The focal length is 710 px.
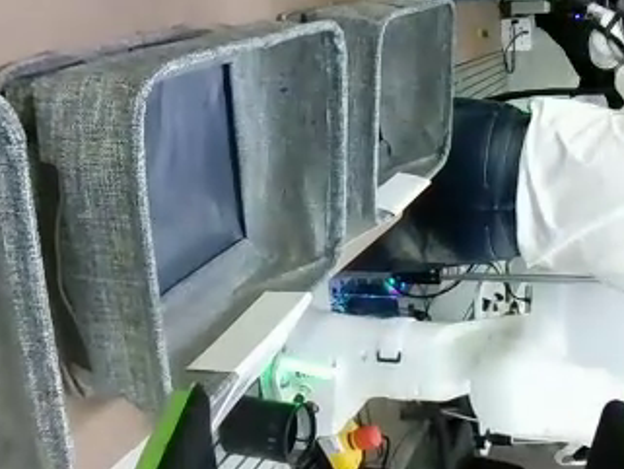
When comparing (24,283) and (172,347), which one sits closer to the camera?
(24,283)

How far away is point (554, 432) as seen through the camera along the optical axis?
79.2 cm

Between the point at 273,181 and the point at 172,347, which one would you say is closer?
the point at 172,347

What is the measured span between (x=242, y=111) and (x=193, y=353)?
8.51 inches

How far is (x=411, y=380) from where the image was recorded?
919mm

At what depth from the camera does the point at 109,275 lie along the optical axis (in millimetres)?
378

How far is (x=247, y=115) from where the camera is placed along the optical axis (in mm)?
609

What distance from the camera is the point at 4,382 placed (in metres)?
0.333

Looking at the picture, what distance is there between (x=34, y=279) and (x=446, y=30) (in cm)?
71.5

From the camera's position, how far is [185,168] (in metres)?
0.555

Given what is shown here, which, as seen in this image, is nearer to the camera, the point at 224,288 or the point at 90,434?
the point at 90,434

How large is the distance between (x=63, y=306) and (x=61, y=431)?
0.096 meters

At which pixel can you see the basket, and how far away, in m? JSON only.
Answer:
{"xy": [407, 96], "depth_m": 0.935}

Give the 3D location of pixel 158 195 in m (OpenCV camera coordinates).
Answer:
(-0.116, -0.029, 0.522)

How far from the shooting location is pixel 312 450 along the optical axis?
1062 mm

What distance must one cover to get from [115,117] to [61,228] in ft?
0.250

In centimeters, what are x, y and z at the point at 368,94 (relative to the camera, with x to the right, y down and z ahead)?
(5.3, -13.4, 66.5)

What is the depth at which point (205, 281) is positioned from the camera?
579mm
